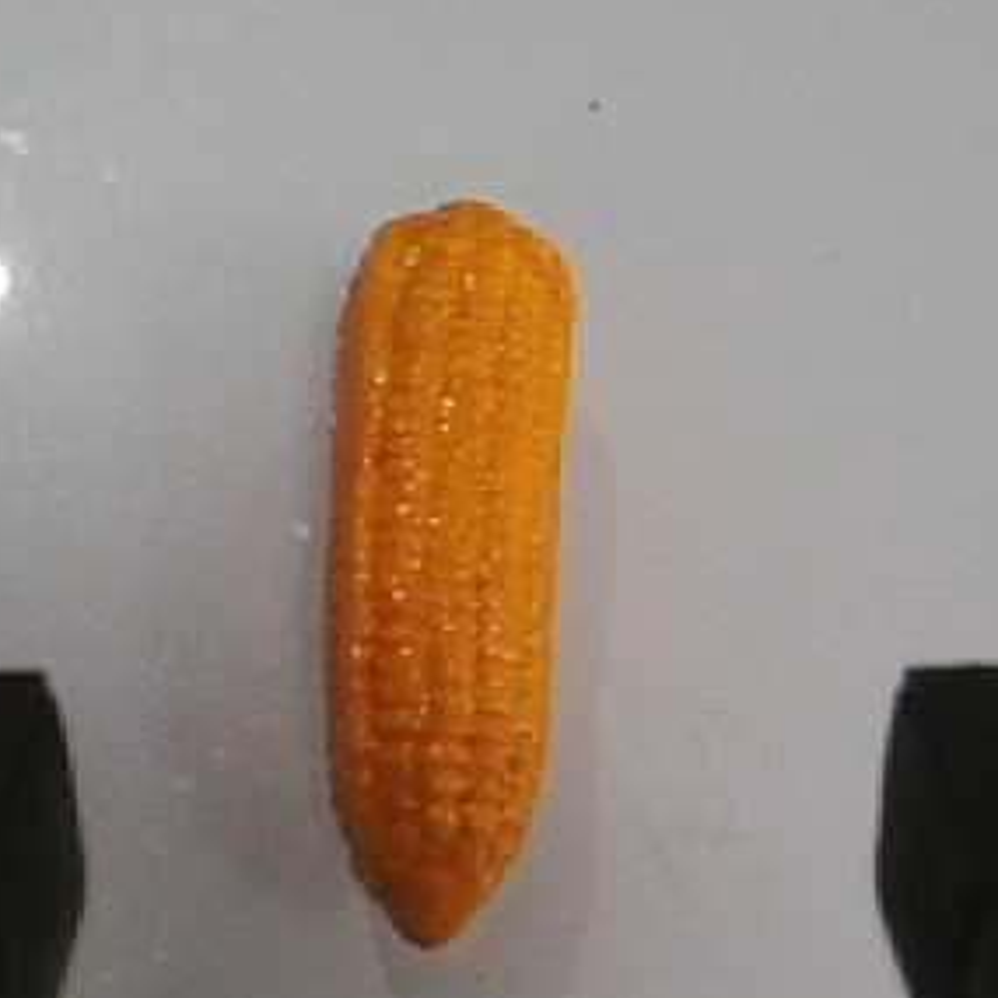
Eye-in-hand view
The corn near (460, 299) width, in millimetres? About 39 millimetres.
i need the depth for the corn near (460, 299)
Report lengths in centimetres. About 31.9 centimetres.
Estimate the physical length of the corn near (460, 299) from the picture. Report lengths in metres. About 0.133 metres.
